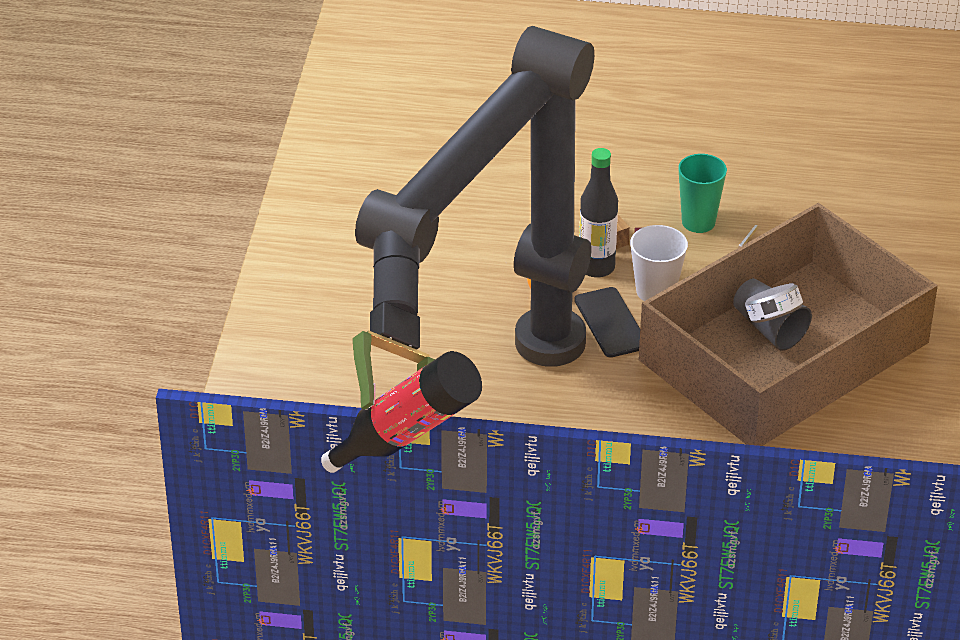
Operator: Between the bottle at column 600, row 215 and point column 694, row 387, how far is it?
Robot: 0.34 m
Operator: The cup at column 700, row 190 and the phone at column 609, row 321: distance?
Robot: 0.28 m
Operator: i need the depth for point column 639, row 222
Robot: 4.43 m
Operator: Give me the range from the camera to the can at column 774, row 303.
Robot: 4.07 m
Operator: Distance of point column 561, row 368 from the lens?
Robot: 4.17 m
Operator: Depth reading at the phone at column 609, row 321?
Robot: 4.23 m
